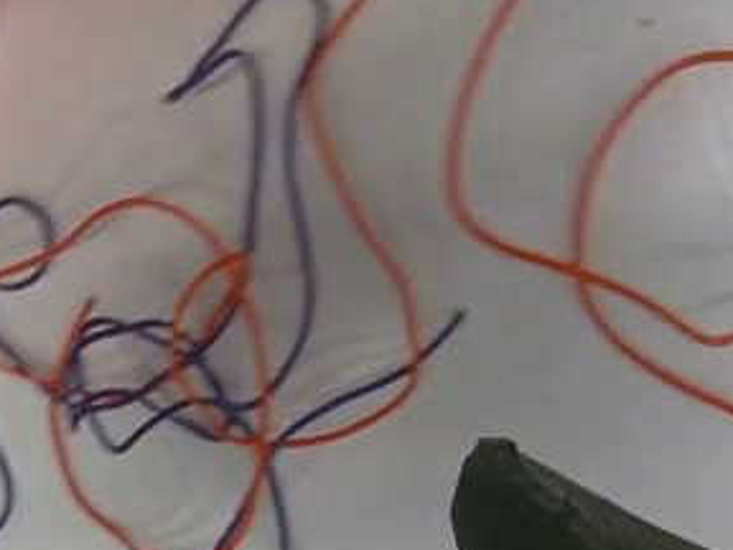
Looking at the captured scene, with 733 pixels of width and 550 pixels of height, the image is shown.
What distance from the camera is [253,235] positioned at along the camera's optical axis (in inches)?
9.73

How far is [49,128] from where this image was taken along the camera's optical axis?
25.3 cm

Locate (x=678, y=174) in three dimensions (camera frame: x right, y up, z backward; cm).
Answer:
(5.9, 1.9, -23.0)

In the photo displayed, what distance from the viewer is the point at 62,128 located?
9.94 inches

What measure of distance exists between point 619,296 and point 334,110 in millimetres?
70

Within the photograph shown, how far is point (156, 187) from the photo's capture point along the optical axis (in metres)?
0.250

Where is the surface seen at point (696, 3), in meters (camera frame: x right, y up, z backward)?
(0.060, 0.051, -0.226)

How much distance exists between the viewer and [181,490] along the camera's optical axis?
0.257 m

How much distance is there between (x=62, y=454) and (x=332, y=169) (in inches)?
3.80

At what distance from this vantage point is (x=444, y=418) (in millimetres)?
244

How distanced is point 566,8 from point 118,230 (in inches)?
4.21

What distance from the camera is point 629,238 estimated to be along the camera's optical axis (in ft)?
0.766

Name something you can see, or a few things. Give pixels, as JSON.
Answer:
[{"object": "long orange strand", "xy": [591, 182]}, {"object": "cables", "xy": [174, 362]}]

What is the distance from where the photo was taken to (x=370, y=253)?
24.3cm

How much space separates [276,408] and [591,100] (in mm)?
93
